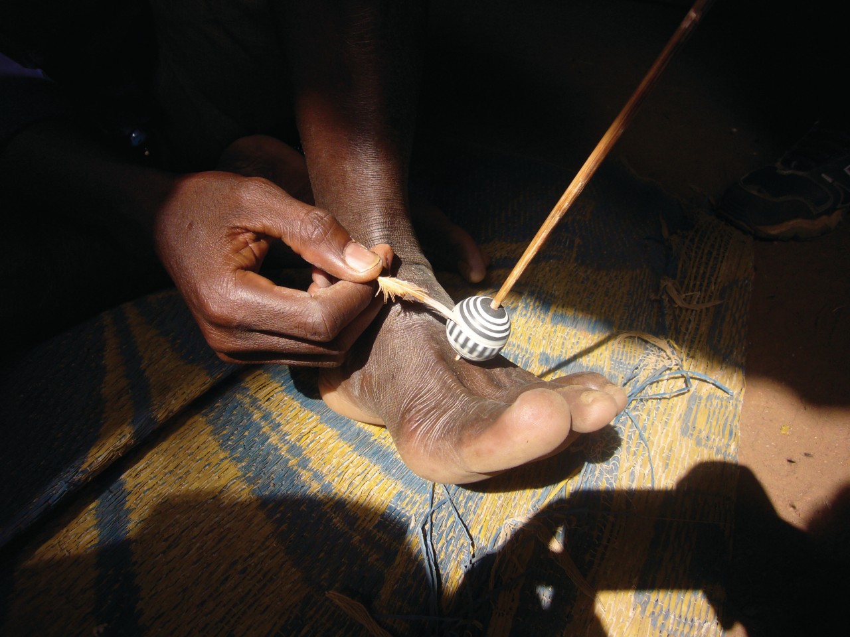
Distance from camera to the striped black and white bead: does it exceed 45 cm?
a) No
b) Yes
a) No
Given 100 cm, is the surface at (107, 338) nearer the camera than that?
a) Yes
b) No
a) Yes
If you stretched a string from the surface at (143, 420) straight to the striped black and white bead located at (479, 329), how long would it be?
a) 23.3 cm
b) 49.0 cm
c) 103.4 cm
a) 23.3 cm
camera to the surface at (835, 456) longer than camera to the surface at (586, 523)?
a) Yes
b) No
a) Yes
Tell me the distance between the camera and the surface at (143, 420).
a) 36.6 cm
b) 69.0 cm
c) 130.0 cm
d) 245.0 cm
a) 36.6 cm
